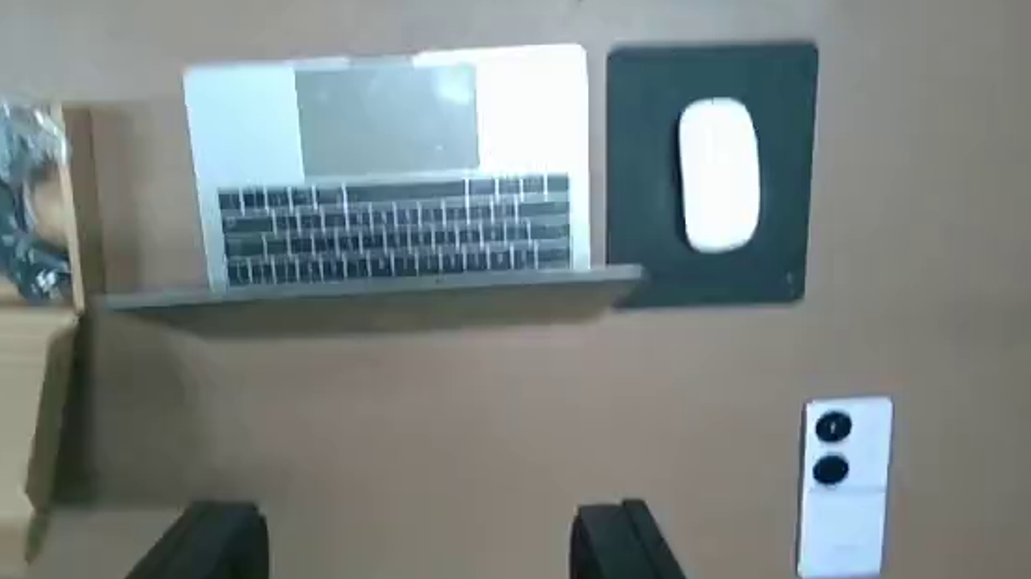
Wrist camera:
**Grasp planning: width of the white mouse (millimeters)? No need to be exact.**
59 mm

**Find the distance between the white mouse and the camera. (Unit: millimeters) No need to be exact.**
543 mm

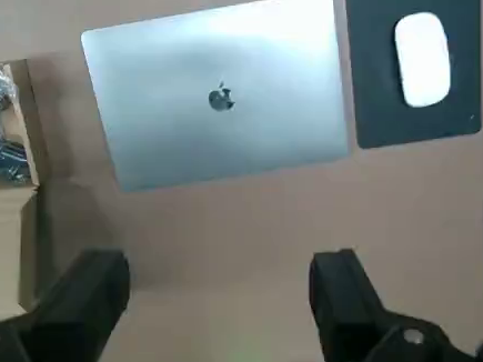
**Grasp planning: width of the laptop (millimeters)? No need to be exact.**
213 mm

**Find the distance between the smooth white mouse and the camera. (Unit: millimeters) No need to be exact.**
507 mm

